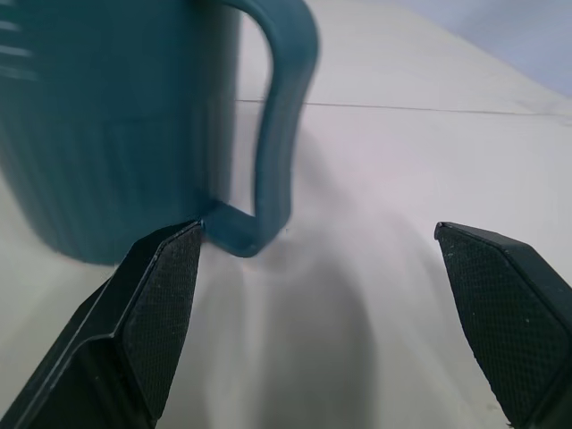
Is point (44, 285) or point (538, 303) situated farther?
point (44, 285)

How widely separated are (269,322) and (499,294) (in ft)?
0.213

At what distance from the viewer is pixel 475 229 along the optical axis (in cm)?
8.8

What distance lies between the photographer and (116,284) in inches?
2.51

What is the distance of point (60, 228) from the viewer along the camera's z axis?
109mm

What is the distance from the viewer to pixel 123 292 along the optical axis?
2.45 inches

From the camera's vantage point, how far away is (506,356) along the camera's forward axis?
0.069 m

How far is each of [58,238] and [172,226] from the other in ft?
0.179

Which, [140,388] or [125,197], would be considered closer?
[140,388]

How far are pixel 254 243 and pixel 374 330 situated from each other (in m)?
0.049

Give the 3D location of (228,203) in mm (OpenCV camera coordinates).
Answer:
(-22, -4, 144)

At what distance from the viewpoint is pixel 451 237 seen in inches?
3.62

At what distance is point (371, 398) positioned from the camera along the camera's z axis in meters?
0.100

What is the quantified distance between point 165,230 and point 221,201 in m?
0.050

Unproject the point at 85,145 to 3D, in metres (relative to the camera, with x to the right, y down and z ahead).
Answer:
(-0.049, -0.017, 0.088)

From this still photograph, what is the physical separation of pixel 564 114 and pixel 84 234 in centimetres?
37.5

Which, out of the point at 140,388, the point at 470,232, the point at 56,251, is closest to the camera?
the point at 140,388

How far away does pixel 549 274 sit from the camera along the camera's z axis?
66 mm

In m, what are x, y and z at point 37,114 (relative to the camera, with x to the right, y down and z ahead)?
(-0.057, -0.023, 0.081)

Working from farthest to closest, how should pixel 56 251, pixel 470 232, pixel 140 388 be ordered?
pixel 56 251, pixel 470 232, pixel 140 388

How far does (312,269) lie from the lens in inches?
5.10

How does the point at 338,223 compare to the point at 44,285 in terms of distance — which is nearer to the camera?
the point at 44,285
